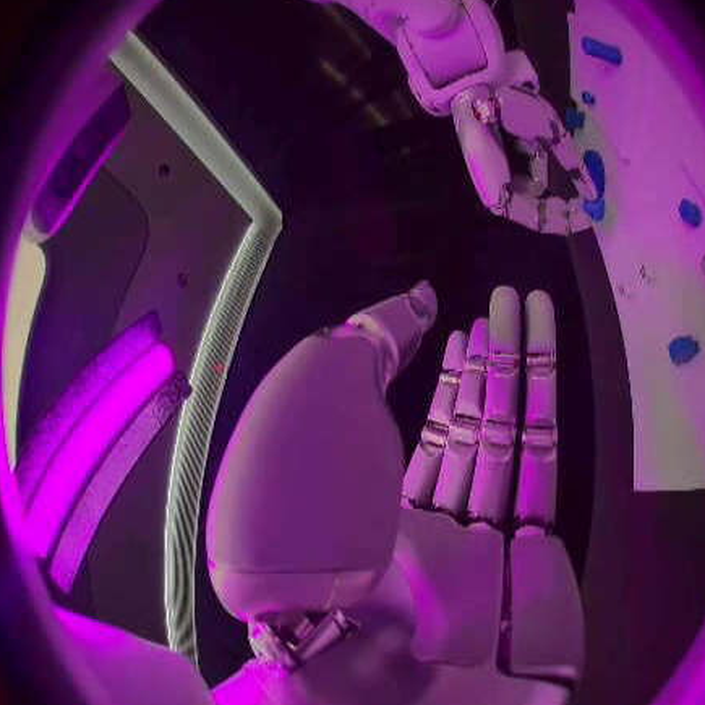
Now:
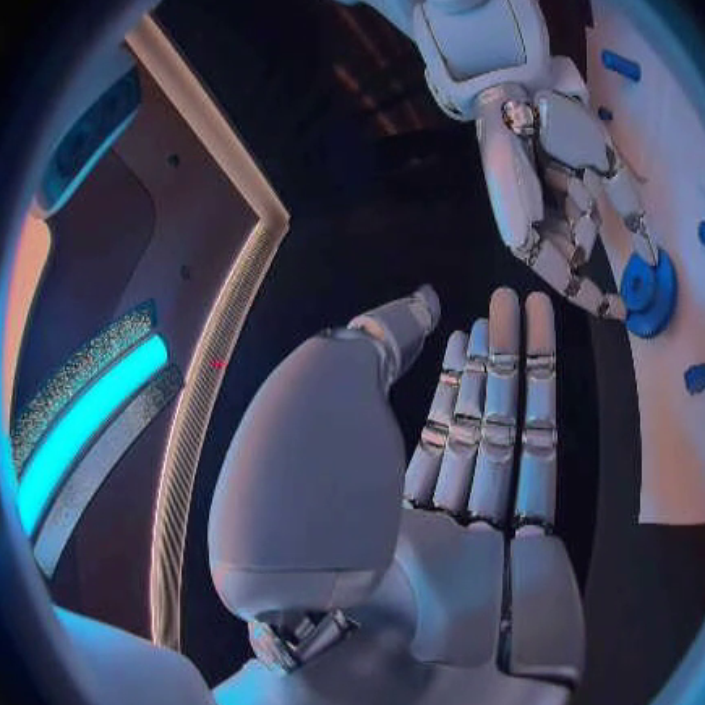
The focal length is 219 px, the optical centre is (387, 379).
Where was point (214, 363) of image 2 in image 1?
[216, 367]
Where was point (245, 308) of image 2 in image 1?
[243, 310]
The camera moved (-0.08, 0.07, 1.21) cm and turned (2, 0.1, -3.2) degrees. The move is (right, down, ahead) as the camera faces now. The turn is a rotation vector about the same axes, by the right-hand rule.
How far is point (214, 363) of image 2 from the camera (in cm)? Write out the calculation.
Match in image 1: (216, 367)
Lens distortion: too large to triangulate
Depth by eye: about 100.6 cm
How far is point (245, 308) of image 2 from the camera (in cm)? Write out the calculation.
Match in image 1: (243, 310)
Lens distortion: too large to triangulate
Depth by eye: about 117.9 cm
